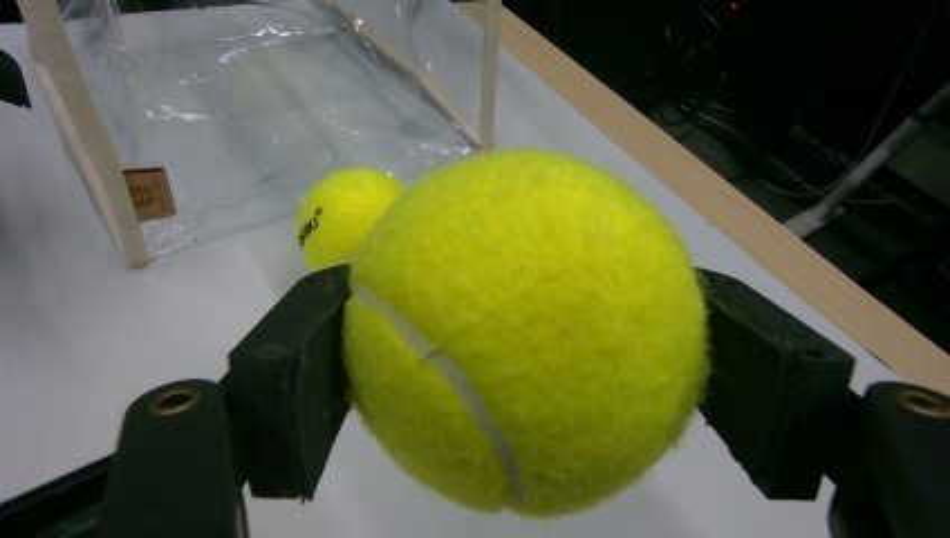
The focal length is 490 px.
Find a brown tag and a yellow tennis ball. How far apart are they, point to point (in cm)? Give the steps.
Brown tag: at (148, 189), depth ≈ 23.7 cm
Yellow tennis ball: at (350, 196), depth ≈ 23.3 cm
Gap in the image plane ≈ 10.0 cm
Depth gap = 23.7 - 23.3 = 0.4 cm
Total distance = √(gap in the image plane² + depth gap²) = √(10.0² + 0.4²) = 10.0 cm
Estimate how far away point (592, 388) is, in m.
0.068
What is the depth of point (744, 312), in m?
0.079
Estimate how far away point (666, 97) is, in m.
1.713
